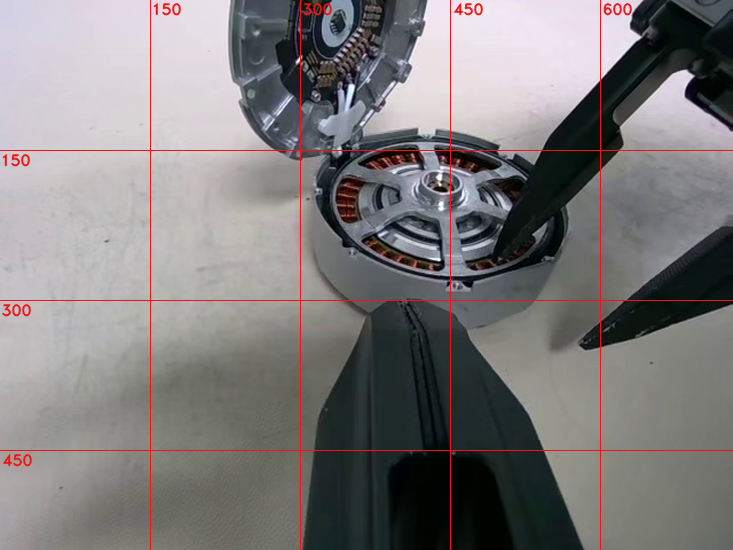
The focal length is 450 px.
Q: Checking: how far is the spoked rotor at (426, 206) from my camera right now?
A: about 17.0 centimeters
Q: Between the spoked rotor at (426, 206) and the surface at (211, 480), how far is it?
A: about 11.5 centimeters
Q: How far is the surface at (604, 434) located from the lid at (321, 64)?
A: about 15.5 centimeters
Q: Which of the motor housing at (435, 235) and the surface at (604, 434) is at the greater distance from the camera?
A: the motor housing at (435, 235)
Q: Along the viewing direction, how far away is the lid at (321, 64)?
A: about 16.2 centimeters
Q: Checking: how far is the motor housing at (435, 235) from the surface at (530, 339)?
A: about 5.0 centimeters
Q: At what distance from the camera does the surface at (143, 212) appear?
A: about 19.4 centimeters
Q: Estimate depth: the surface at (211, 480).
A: about 12.1 centimeters
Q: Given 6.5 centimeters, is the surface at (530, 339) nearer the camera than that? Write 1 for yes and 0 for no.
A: 0
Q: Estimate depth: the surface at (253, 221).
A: about 19.4 centimeters
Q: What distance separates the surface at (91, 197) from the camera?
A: about 19.8 centimeters
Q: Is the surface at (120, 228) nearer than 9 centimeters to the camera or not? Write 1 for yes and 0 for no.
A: 0
